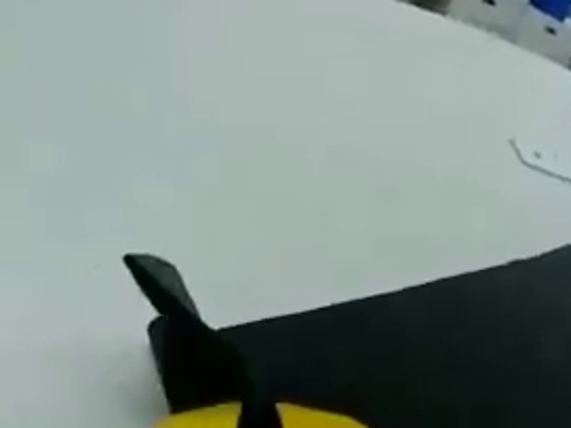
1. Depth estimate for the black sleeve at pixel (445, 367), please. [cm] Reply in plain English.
Looks like 22.2 cm.
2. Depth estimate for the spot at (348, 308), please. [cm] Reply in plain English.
Looks like 24.1 cm.
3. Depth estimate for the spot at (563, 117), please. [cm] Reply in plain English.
Looks like 59.9 cm.
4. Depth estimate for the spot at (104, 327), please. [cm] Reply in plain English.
Looks like 19.8 cm.
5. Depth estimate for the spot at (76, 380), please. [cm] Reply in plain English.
Looks like 17.4 cm.
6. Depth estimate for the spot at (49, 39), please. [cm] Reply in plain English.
Looks like 44.2 cm.
